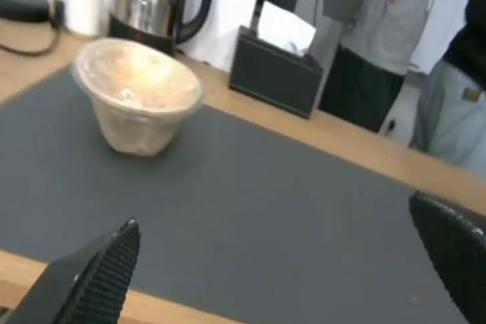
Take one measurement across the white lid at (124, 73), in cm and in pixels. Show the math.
Actual span ≈ 13.4 cm
Endpoints: (78, 55), (198, 103)
Span in the image = √((198 - 78)² + (103 - 55)²) = 129 px
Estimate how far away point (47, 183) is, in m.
0.289
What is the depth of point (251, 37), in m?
0.691
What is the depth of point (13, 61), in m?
0.456
